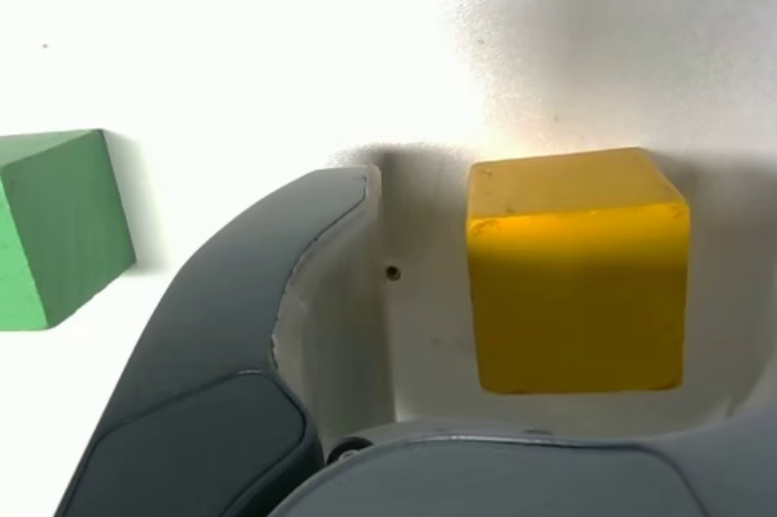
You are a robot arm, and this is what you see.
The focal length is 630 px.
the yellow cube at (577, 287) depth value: 0.12 m.
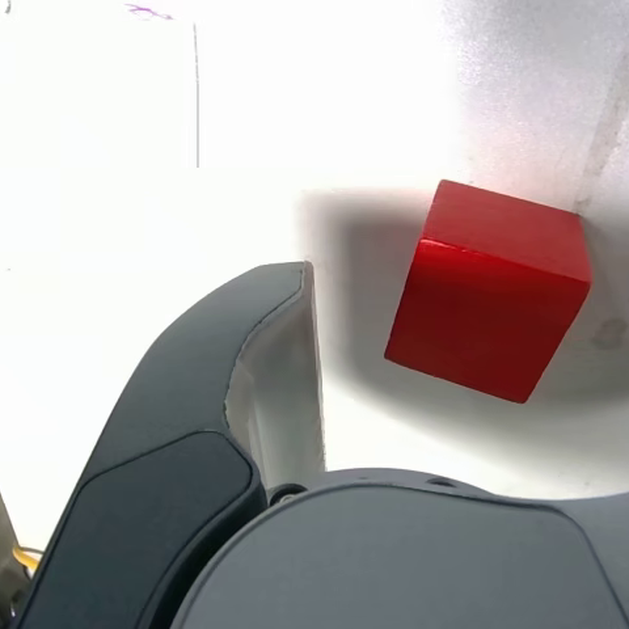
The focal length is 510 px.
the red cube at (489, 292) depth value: 0.12 m.
